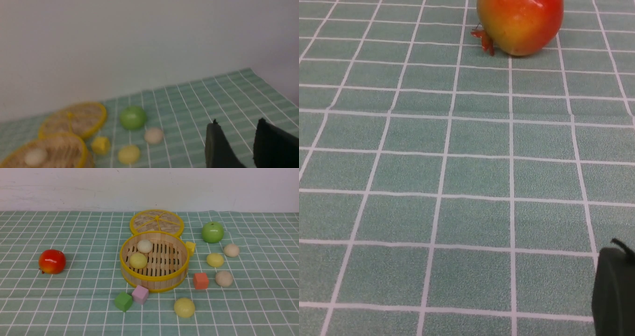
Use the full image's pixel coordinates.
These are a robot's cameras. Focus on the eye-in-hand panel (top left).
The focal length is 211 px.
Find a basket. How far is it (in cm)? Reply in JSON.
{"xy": [77, 142], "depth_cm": 57.6}
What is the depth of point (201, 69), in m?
0.81
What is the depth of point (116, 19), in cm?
67.4
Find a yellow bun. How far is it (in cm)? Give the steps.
Position in the image: (129, 154)
Edge pixels: (118, 158), (140, 151)
Apparent span = sqrt((140 - 118)^2 + (158 - 151)^2) = 23 px
Real span ≈ 5.8 cm
Distance = focal length * real span / apparent span = 211 * 5.8 / 23 = 53.2 cm
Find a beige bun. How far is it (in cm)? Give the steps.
Position in the image: (153, 135)
Edge pixels: (144, 135), (164, 135)
Apparent span = 164 - 144 = 20 px
Real span ≈ 5.5 cm
Distance = focal length * real span / apparent span = 211 * 5.5 / 20 = 58.0 cm
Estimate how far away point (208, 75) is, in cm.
82.8
